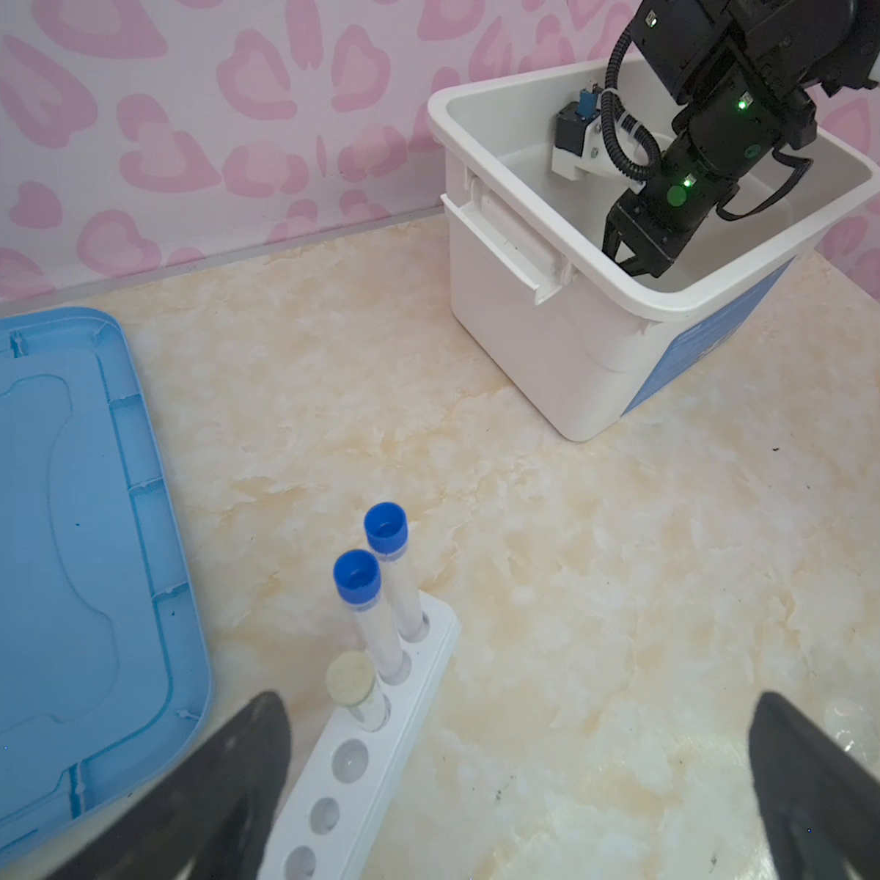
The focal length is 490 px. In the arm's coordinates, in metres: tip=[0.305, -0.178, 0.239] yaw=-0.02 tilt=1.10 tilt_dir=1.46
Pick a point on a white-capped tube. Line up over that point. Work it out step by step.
White-capped tube: pixel (353, 686)
Going straight down, the gripper lands at: (436, 788)
Gap right in the picture ≈ -0.036 m
Gap up in the picture ≈ 0.019 m
Picture right, in the arm's axes = (cos(yaw), sin(yaw)) = (cos(-0.02), sin(-0.02)) = (1.000, -0.020)
Picture up, in the arm's axes = (-sin(yaw), cos(yaw)) = (0.020, 1.000)
Move = gap right * picture right + gap up * picture up = -0.036 * (1.000, -0.020) + 0.019 * (0.020, 1.000) = (-0.036, 0.020) m
Goal = tip + move = (0.305, -0.178) + (-0.036, 0.020) = (0.269, -0.158) m
Length of the move = sqrt((-0.036)^2 + 0.020^2) = 0.041 m
Lined up already (within 0.02 m)? 0.041 >= 0.02, so no
